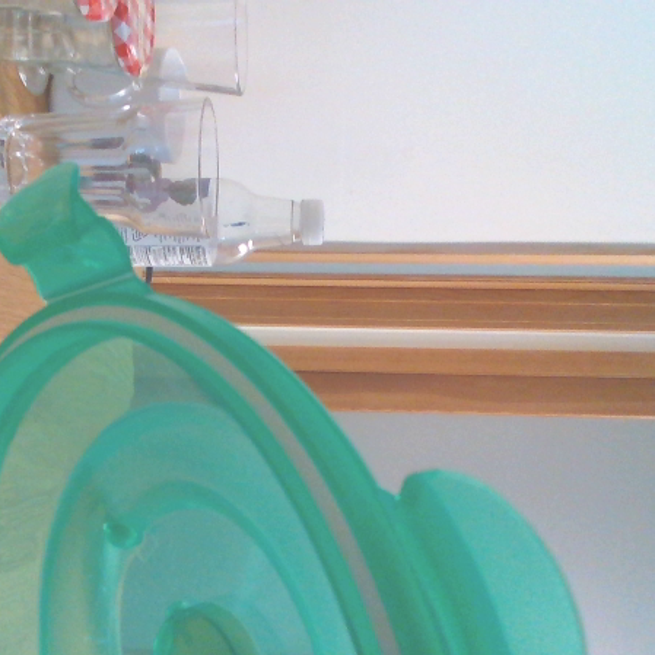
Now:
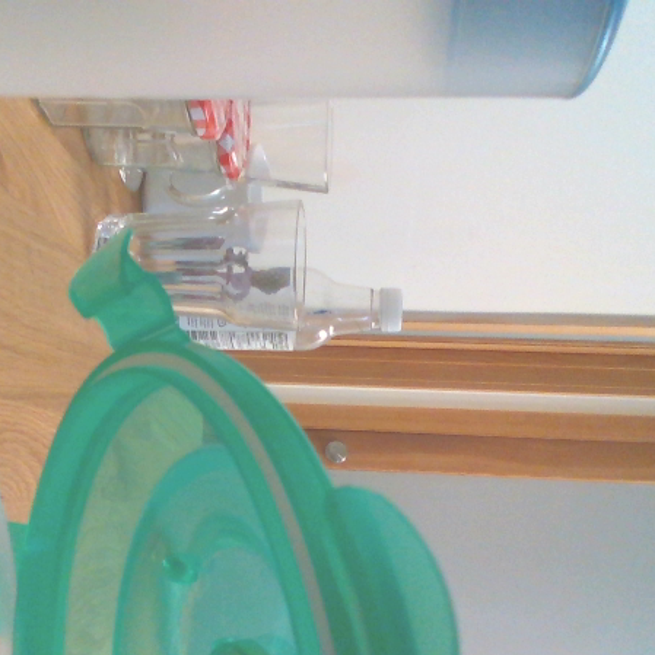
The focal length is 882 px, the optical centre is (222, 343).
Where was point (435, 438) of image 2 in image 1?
[385, 376]
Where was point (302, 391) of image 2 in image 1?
[253, 331]
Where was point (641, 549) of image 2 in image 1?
[584, 482]
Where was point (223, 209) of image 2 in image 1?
[125, 107]
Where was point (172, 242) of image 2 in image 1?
[74, 144]
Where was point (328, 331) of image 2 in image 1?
[248, 245]
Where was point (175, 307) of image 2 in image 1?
hidden
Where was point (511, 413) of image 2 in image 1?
[460, 351]
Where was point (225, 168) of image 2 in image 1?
[123, 60]
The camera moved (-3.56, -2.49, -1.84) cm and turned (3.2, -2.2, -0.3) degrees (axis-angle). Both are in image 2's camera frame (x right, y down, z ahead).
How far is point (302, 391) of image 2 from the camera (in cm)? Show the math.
Match in image 1: (253, 331)
Lens distortion: small
With the camera's turn undone = (253, 331) rotated by (-3.2, 2.2, 0.3) degrees = (287, 381)
Shift in x = 287 - 302 = -15 px
Pixels from centre = 287 - 222 = 65 px
Depth = (focal length × move right - pixels from centre × move ahead) / shift = (882 × (-3.56) - 65 × (-1.84)) / (-15) = (-3139.92 - (-119.6)) / (-15) = -3020.32 / (-15) = 201.4 cm
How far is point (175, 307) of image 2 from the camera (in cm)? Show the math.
Match in image 1: hidden, so can't triangulate
Depth by eye ≈ 55.0 cm
